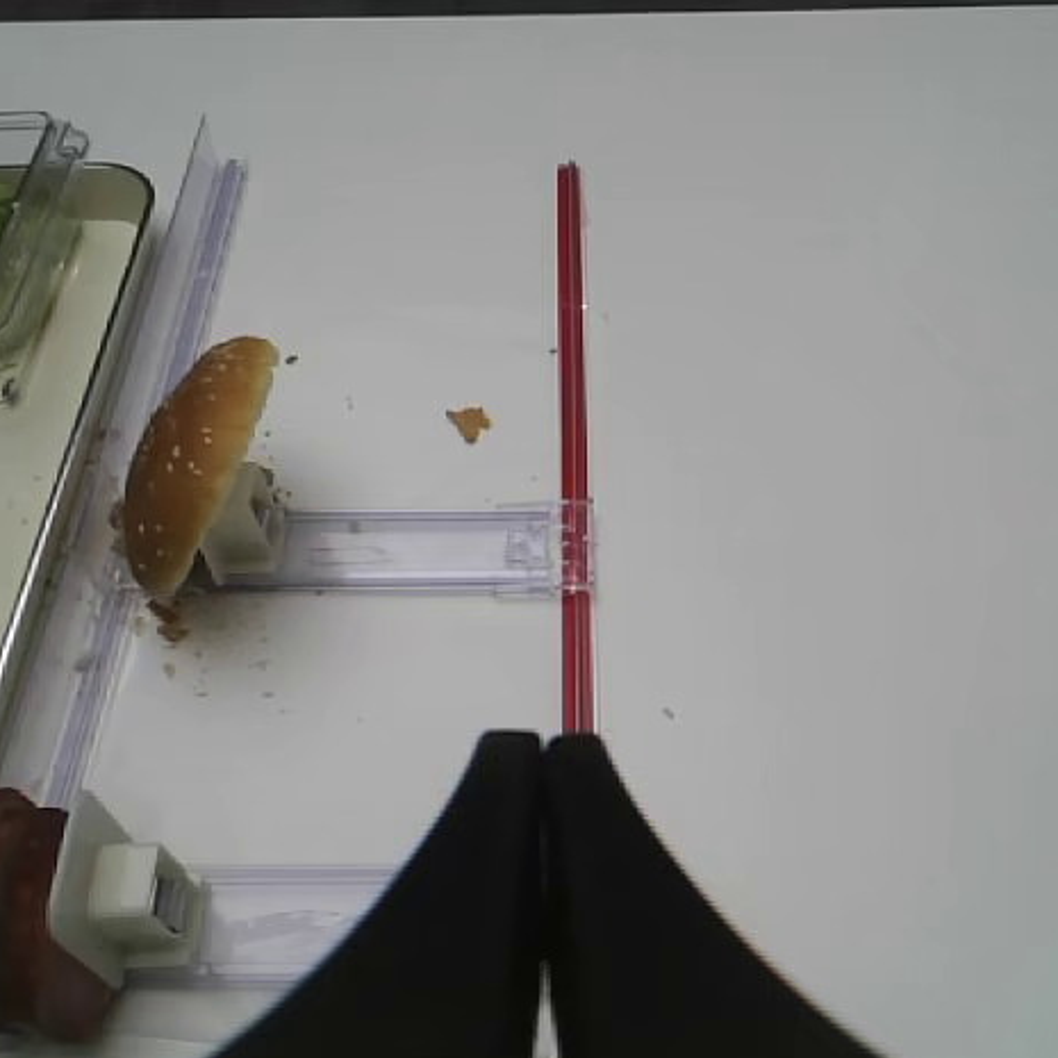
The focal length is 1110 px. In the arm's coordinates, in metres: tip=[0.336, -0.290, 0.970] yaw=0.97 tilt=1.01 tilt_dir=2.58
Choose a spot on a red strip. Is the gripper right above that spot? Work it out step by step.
Red strip: at (576, 604)
Where the gripper would land: below the picture
Error right in the picture ≈ 0.000 m
Error up in the picture ≈ 0.163 m
Picture right, in the arm's axes = (cos(yaw), sin(yaw)) = (cos(0.97), sin(0.97)) = (0.565, 0.825)
Picture up, in the arm's axes = (-sin(yaw), cos(yaw)) = (-0.825, 0.565)
Move = error right * picture right + error up * picture up = 0.000 * (0.565, 0.825) + 0.163 * (-0.825, 0.565) = (-0.134, 0.092) m
Target = tip + move = (0.336, -0.290) + (-0.134, 0.092) = (0.202, -0.198) m
Length of the move = sqrt((-0.134)^2 + 0.092^2) = 0.163 m
Lined up (within 0.02 m)? 0.163 >= 0.02, so no
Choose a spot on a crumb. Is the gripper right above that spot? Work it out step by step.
Crumb: at (472, 422)
Where the gripper would land: below the picture
Error right in the picture ≈ -0.042 m
Error up in the picture ≈ 0.250 m
Picture right, in the arm's axes = (cos(yaw), sin(yaw)) = (cos(0.97), sin(0.97)) = (0.565, 0.825)
Picture up, in the arm's axes = (-sin(yaw), cos(yaw)) = (-0.825, 0.565)
Move = error right * picture right + error up * picture up = -0.042 * (0.565, 0.825) + 0.250 * (-0.825, 0.565) = (-0.230, 0.107) m
Target = tip + move = (0.336, -0.290) + (-0.230, 0.107) = (0.106, -0.183) m
Length of the move = sqrt((-0.230)^2 + 0.107^2) = 0.254 m
Lined up (within 0.02 m)? 0.254 >= 0.02, so no
